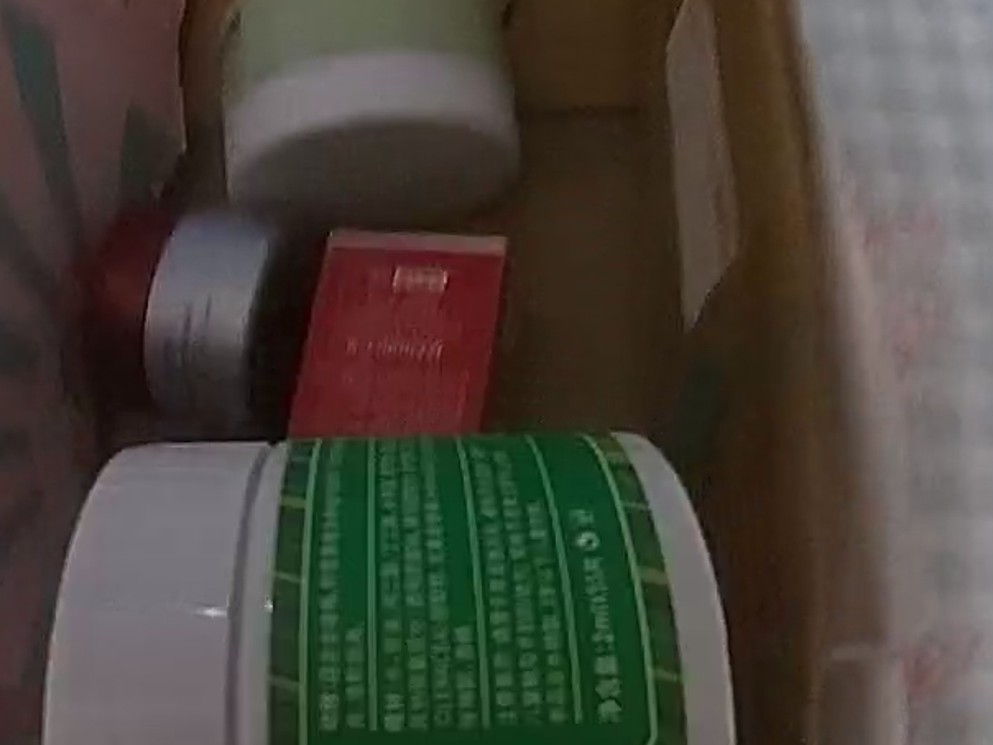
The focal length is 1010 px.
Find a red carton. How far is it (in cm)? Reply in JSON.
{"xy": [401, 334], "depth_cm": 21.8}
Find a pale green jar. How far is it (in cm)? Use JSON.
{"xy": [367, 61], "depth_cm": 20.1}
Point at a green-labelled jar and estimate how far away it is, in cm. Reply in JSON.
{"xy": [469, 689], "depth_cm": 7.4}
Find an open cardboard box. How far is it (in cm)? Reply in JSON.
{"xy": [745, 209], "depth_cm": 15.5}
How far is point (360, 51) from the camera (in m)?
0.201
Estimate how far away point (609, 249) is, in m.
0.241
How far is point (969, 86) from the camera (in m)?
0.232
